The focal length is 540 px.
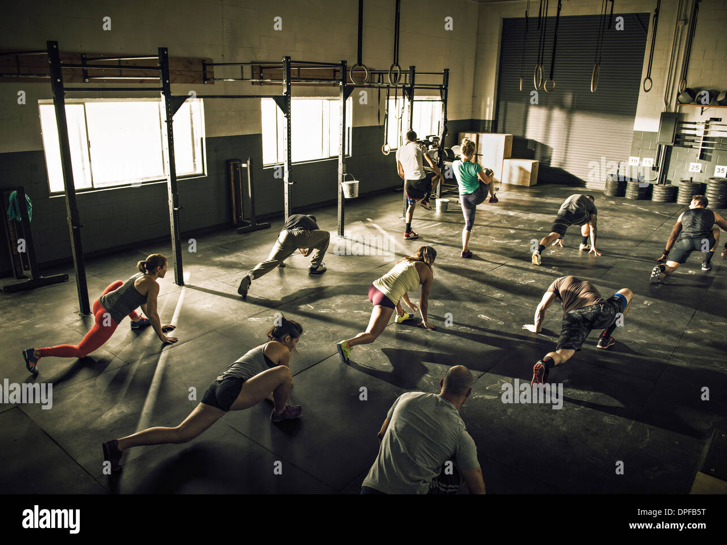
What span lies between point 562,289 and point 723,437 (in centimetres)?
209

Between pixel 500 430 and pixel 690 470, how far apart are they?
135 cm

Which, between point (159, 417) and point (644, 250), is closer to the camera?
point (159, 417)

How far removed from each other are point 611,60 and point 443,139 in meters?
5.61

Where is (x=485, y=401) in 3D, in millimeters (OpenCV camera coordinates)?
(1069, 1137, 4753)

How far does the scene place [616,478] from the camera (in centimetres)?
383

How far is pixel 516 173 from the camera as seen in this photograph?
14863 millimetres

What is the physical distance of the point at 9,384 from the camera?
189 inches

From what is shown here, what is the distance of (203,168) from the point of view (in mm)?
9386

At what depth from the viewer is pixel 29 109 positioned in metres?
7.04

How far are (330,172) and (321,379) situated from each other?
763 cm

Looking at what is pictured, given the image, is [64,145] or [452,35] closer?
[64,145]

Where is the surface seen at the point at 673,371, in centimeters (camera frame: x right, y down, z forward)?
(304, 97, 531)

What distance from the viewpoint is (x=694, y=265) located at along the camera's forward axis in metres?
8.49

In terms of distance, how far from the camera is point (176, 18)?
8.37 m

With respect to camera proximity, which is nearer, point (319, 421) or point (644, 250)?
point (319, 421)

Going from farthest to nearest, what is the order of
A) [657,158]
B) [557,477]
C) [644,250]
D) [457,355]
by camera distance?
1. [657,158]
2. [644,250]
3. [457,355]
4. [557,477]

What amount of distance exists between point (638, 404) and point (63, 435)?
15.6 feet

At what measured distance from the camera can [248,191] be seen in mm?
10080

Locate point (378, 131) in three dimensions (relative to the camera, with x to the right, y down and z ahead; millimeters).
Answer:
(350, -3392, 13031)

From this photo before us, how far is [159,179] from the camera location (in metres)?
8.77

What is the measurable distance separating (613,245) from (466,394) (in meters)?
7.29

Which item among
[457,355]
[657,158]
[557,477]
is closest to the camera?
[557,477]
